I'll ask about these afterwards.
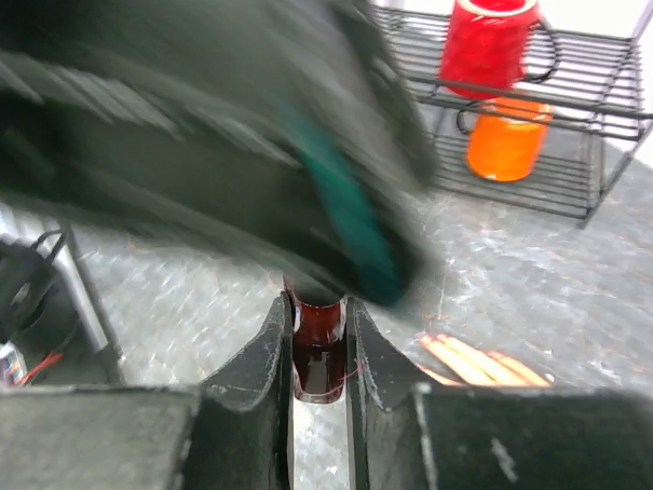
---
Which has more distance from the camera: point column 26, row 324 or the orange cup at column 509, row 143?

The orange cup at column 509, row 143, it's more distant.

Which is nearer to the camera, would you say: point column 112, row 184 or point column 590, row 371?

Point column 112, row 184 is in front.

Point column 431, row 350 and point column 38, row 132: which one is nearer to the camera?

Point column 38, row 132 is closer to the camera.

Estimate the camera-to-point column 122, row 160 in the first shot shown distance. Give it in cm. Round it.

It's 7 centimetres away.

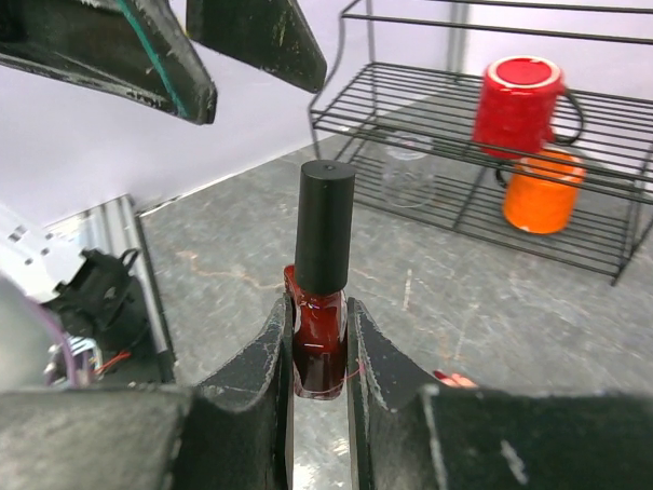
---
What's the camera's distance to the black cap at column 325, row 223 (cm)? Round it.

I'd say 11 centimetres.

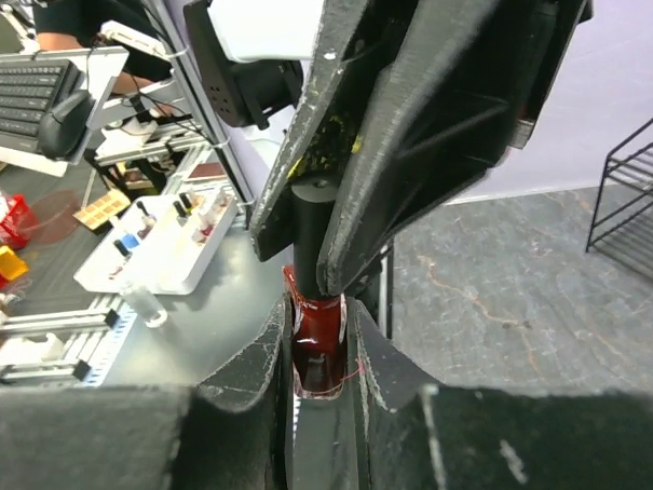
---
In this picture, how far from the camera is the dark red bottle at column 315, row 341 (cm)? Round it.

Its depth is about 11 centimetres.

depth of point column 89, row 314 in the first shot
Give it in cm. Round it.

49 centimetres, roughly.

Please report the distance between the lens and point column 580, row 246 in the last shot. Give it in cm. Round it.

Depth: 64 centimetres.

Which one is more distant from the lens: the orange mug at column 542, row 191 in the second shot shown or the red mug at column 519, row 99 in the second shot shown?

The farther one is the orange mug.

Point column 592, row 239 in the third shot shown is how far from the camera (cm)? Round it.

I'd estimate 64 centimetres.

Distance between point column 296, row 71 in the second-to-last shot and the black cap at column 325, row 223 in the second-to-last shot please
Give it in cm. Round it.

approx 10 centimetres

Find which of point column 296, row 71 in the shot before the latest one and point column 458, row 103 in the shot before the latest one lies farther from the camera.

Point column 458, row 103 in the shot before the latest one is more distant.

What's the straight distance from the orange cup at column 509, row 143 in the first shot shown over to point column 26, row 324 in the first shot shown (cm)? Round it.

Somewhere around 57 centimetres.

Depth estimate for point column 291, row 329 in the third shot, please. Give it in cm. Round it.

12 centimetres, roughly.

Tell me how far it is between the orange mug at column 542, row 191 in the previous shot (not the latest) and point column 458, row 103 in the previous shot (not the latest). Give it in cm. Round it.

Roughly 37 centimetres in a straight line.

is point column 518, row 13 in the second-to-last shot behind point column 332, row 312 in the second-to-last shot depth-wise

Yes

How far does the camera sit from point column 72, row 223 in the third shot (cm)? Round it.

Looks like 269 centimetres.

